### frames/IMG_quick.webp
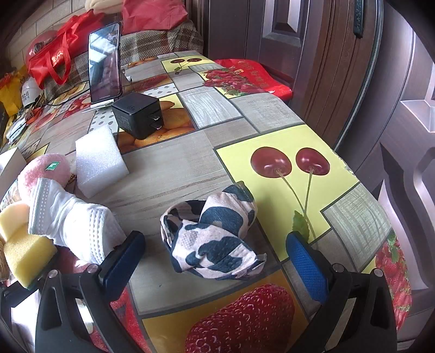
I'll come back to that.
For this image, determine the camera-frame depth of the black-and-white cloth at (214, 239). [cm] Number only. 7.1
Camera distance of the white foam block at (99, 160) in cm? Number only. 12.9
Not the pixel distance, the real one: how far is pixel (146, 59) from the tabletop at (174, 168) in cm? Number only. 49.7
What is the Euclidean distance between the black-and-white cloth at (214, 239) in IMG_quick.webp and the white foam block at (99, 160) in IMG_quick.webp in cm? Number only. 13.1
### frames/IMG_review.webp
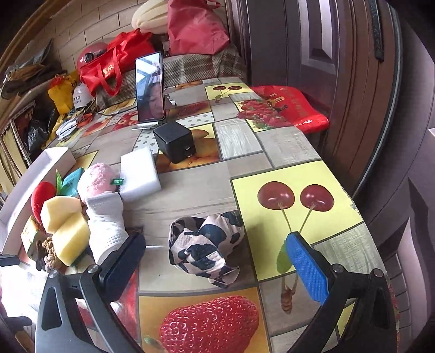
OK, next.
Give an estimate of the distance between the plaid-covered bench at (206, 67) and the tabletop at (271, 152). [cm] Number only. 56.2
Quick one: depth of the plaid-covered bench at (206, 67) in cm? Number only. 56.2
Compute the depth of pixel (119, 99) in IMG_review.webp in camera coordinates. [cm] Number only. 63.6
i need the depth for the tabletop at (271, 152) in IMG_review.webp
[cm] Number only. 21.5
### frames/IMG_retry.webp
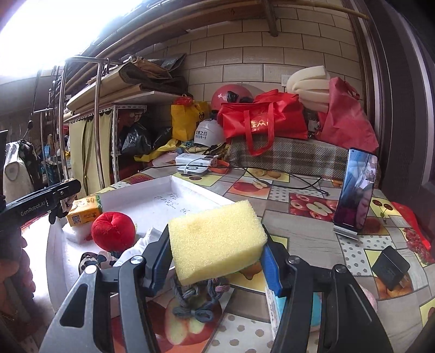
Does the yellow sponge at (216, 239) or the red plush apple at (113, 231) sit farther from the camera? red plush apple
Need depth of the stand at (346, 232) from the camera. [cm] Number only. 23.5
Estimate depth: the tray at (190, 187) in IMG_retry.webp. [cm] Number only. 36.5
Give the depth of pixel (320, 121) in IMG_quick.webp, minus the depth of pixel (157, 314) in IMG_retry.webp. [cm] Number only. 15.0
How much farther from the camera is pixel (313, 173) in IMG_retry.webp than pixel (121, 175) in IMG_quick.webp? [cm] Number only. 48.9
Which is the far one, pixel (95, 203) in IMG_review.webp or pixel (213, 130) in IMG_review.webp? pixel (213, 130) in IMG_review.webp
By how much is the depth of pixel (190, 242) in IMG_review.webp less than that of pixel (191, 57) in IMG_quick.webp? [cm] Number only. 27.2
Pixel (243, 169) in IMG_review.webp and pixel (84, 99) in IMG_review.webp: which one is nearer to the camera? pixel (243, 169) in IMG_review.webp
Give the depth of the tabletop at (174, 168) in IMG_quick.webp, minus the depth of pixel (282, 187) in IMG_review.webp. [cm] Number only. -2.4
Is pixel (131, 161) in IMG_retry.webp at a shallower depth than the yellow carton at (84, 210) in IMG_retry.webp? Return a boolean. false
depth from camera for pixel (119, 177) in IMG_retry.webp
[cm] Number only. 102.5
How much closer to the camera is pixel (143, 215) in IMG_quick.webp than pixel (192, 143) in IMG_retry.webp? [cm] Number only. 85.2
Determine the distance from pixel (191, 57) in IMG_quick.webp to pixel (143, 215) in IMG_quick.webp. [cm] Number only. 46.6
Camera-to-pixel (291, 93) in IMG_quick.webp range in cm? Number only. 44.8
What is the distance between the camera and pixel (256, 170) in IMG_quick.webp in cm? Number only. 14.5
